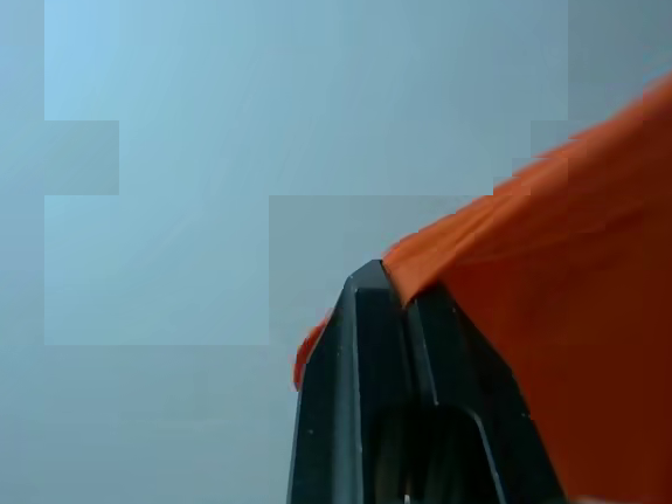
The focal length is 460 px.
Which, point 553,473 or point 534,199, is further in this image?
point 534,199

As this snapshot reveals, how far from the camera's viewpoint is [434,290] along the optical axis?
77mm

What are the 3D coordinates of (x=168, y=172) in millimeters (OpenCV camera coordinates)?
(-191, -91, 529)

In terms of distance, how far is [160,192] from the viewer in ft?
1.737

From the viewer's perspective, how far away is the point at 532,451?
6.0cm

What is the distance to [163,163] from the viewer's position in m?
0.529

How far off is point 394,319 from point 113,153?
0.539 meters

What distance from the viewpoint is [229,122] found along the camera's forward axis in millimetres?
530

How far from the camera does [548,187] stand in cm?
7.8

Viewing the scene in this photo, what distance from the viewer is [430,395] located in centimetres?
6.3

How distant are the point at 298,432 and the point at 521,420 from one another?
0.102 feet

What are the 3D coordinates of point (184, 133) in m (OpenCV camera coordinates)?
(-0.173, -0.136, 0.529)

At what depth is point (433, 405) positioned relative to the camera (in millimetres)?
62

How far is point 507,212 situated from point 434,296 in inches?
0.75

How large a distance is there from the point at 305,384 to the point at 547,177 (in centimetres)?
5.2

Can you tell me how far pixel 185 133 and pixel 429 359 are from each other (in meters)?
0.521

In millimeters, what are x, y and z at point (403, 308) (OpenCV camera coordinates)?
(11, 9, 77)

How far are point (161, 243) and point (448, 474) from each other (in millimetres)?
515

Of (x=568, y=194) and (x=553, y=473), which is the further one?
(x=568, y=194)

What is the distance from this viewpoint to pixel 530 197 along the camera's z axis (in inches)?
3.04

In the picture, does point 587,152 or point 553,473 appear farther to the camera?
point 587,152
